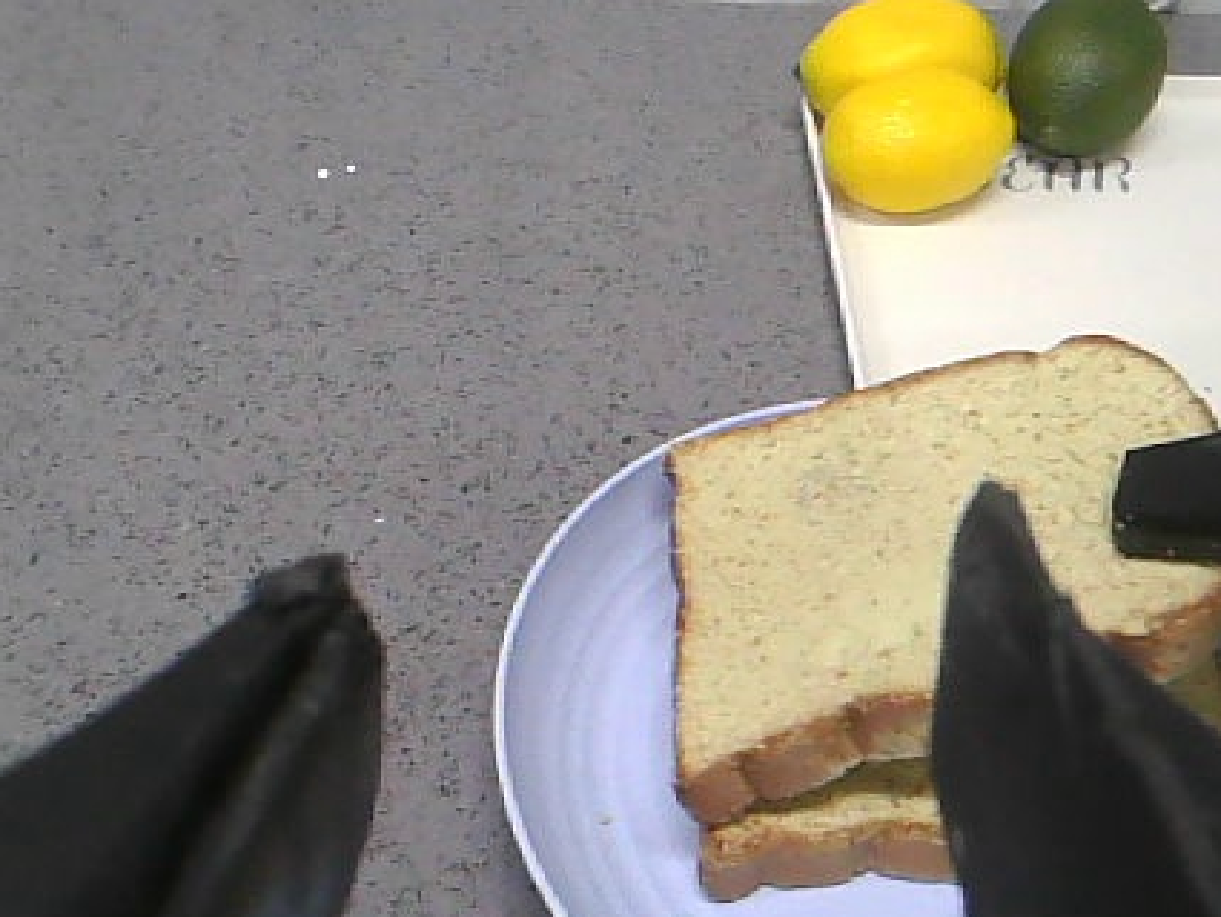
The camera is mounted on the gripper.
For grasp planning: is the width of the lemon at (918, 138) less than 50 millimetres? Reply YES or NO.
NO.
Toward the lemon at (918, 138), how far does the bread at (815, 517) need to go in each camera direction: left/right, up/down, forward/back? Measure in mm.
Right by 58 millimetres, up by 126 millimetres, forward by 189 millimetres.
